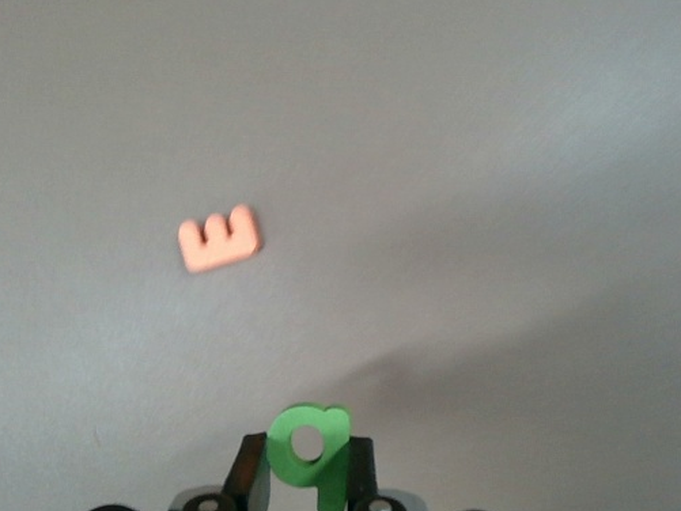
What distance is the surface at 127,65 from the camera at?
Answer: It's 0.238 m away.
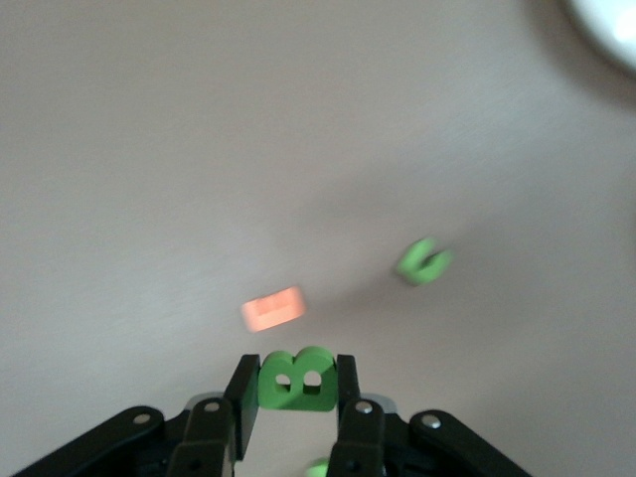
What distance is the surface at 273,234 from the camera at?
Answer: It's 0.255 m away.
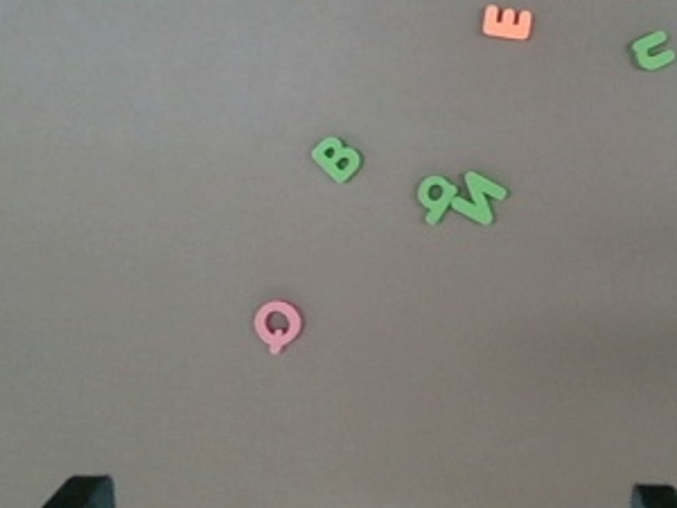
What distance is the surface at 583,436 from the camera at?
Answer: It's 0.634 m away.
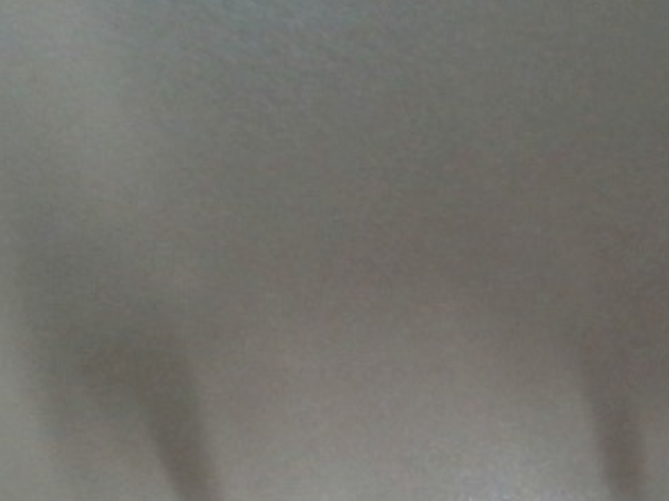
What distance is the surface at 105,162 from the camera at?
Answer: It's 0.192 m away.
